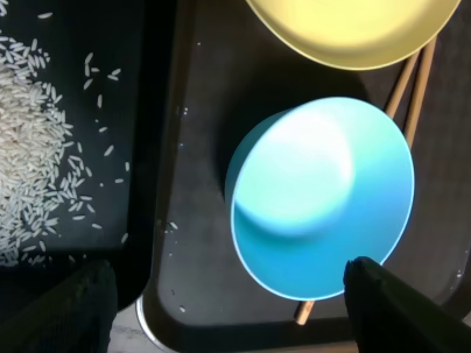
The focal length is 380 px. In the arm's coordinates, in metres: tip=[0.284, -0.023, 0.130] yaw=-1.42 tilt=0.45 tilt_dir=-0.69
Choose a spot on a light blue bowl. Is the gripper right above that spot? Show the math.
Light blue bowl: pixel (320, 182)
Spot straight below the gripper: (153, 174)
Error right in the image ≈ 0.117 m
Error up in the image ≈ -0.018 m
Image right, in the arm's axes = (cos(yaw), sin(yaw)) = (cos(-1.42), sin(-1.42)) = (0.150, -0.989)
Image up, in the arm's axes = (-sin(yaw), cos(yaw)) = (0.989, 0.150)
Move = error right × image right + error up × image up = 0.117 × (0.150, -0.989) + (-0.018) × (0.989, 0.150) = (0.000, -0.118) m
Target = tip + move = (0.284, -0.023) + (0.000, -0.118) = (0.284, -0.141) m
Distance to move = √(0.000² + (-0.118)²) = 0.118 m
Lined up (within 0.02 m)? 0.118 ≥ 0.02, so no
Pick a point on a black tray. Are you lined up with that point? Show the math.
Black tray: pixel (112, 19)
Spot straight below the gripper: (153, 174)
Error right in the image ≈ -0.018 m
Error up in the image ≈ 0.082 m
Image right, in the arm's axes = (cos(yaw), sin(yaw)) = (cos(-1.42), sin(-1.42)) = (0.150, -0.989)
Image up, in the arm's axes = (-sin(yaw), cos(yaw)) = (0.989, 0.150)
Move = error right × image right + error up × image up = -0.018 × (0.150, -0.989) + 0.082 × (0.989, 0.150) = (0.078, 0.030) m
Target = tip + move = (0.284, -0.023) + (0.078, 0.030) = (0.362, 0.007) m
Distance to move = √(0.078² + 0.030²) = 0.084 m
Lined up (within 0.02 m)? 0.084 ≥ 0.02, so no
